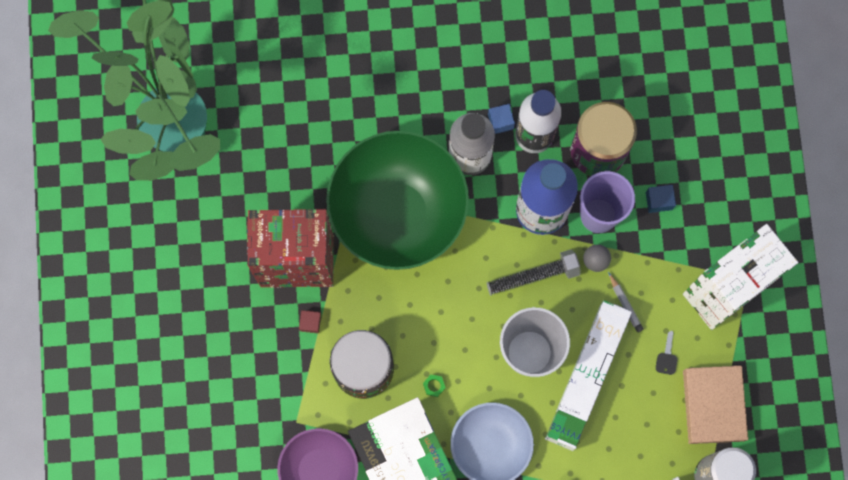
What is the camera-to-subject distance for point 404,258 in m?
2.105

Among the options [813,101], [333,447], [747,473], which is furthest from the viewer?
[813,101]

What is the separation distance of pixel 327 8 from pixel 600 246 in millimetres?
487

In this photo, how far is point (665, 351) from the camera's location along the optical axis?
2.103 m

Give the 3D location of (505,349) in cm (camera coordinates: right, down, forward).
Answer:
(10.2, 13.7, 204.2)

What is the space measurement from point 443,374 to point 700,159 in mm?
443

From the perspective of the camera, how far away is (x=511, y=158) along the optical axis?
7.072 feet

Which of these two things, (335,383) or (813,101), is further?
(813,101)

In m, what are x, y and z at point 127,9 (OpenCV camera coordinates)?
(-0.398, -0.309, 2.195)

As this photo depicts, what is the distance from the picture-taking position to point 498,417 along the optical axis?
6.825 ft

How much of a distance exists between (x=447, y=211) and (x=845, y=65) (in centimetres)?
124.1

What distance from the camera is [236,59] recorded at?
2182mm

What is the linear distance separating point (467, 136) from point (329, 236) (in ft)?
0.699

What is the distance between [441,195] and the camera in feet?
6.988

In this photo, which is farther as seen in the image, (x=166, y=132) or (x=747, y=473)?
(x=166, y=132)

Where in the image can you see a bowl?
(397, 200)

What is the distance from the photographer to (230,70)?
85.78 inches

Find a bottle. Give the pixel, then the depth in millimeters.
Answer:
[472, 143], 2030 millimeters

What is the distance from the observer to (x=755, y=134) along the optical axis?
2.162m
